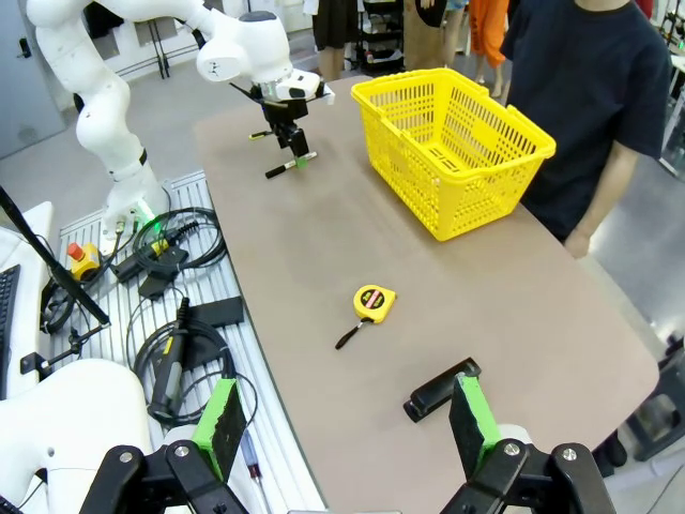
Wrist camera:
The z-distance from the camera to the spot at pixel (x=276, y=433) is 25 inches.
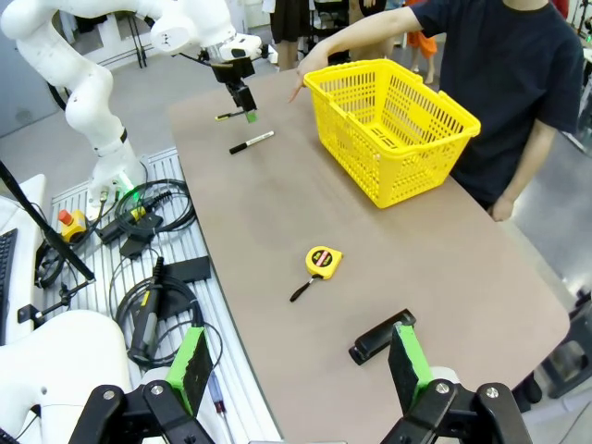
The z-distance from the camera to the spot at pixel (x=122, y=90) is 123 inches.
